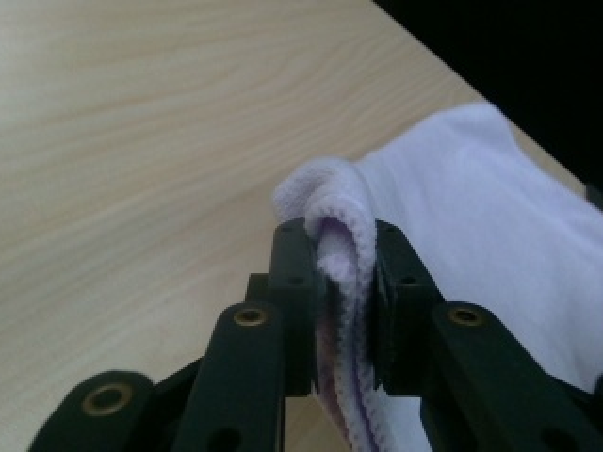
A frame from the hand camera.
greater camera distance (the towel at pixel 340,245, the table at pixel 85,170) = The table
greater camera distance (point 383,236, point 25,136) = Point 25,136
greater camera distance (point 127,55, point 232,253) = Point 127,55
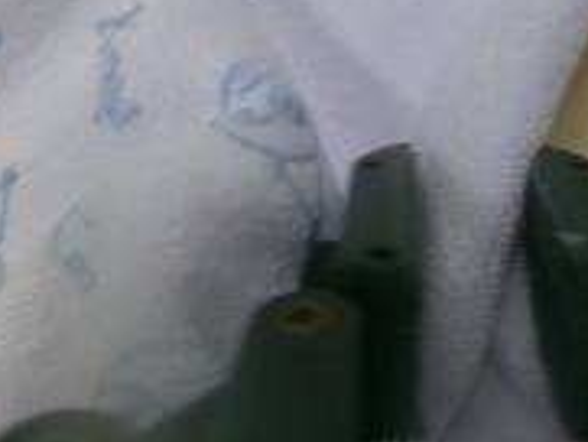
greater camera distance (point 199,56, point 222,271) = Point 199,56
greater camera distance (the cloth at pixel 469,261, point 11,56) = Point 11,56
greater camera distance (point 284,193, point 336,352) = Point 284,193
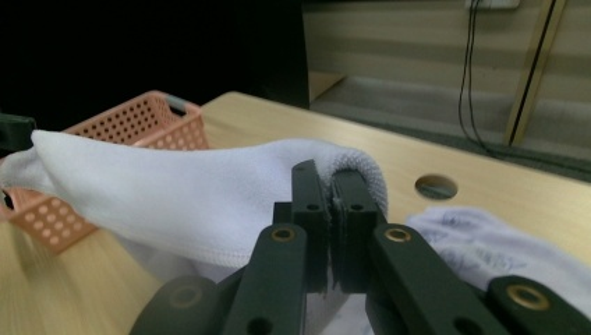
greater camera distance (the cloth at pixel 173,194, point 77,264) = Point 77,264
greater camera distance (point 358,265, point 528,90) = Point 528,90
greater camera distance (point 474,177, point 449,87) = Point 449,87
